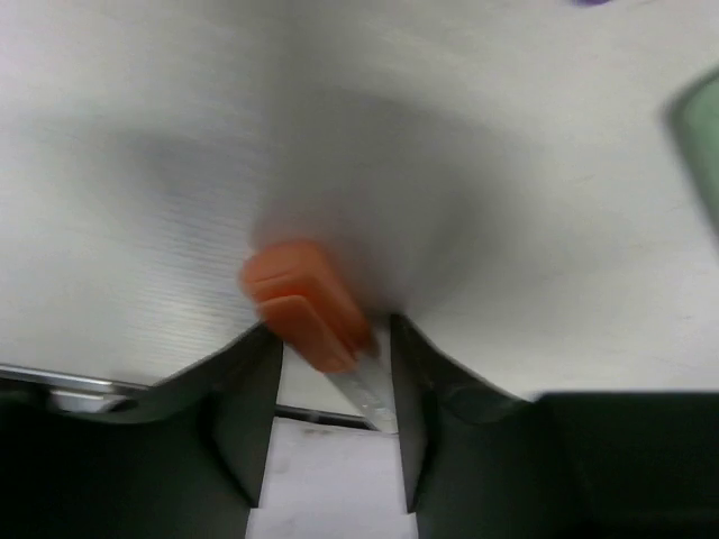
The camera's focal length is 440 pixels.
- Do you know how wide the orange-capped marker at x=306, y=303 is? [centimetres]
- Probably around 2.3 centimetres.
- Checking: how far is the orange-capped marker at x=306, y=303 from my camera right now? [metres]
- 0.112 metres, roughly.
